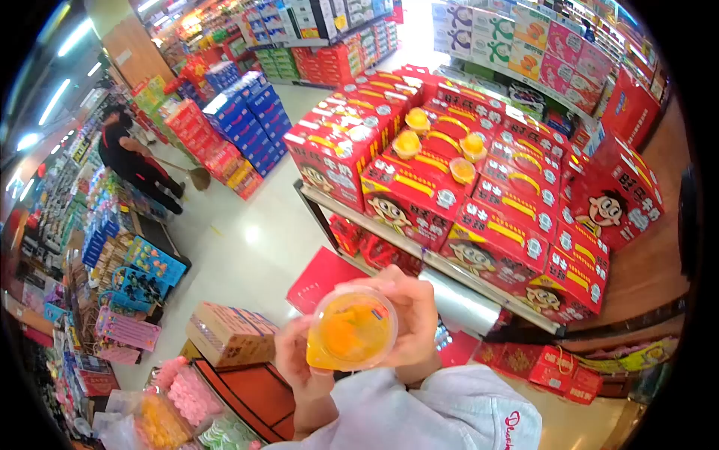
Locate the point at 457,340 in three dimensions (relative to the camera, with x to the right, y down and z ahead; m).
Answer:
(0.689, 0.726, 1.169)

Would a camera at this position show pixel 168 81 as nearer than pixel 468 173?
No

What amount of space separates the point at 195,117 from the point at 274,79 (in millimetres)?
1948

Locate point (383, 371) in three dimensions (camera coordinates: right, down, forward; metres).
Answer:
(0.078, 0.305, 0.402)

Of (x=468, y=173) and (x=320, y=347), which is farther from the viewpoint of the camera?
(x=468, y=173)

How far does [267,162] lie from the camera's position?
2.016 m

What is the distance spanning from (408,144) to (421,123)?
4.74 inches

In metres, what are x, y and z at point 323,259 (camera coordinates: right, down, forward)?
(-0.148, 0.241, 1.527)

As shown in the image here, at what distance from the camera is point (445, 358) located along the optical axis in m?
1.179

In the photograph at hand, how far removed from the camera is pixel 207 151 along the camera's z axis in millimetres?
1666

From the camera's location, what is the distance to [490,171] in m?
0.550

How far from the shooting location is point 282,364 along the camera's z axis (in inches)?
7.15

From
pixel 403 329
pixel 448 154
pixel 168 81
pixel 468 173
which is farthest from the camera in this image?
pixel 168 81

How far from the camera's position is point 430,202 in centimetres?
54.5

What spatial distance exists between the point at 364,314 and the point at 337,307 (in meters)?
0.022

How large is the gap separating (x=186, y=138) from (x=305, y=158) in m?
1.453

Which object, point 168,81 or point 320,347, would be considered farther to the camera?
point 168,81

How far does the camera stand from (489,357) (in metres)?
0.959

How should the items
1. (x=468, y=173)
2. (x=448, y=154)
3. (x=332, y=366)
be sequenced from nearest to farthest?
1. (x=332, y=366)
2. (x=468, y=173)
3. (x=448, y=154)

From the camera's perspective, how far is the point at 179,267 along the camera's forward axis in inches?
62.32

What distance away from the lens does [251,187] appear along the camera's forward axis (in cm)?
199.2

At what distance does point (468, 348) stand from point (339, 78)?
2.892 metres

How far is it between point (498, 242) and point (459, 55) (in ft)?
5.544
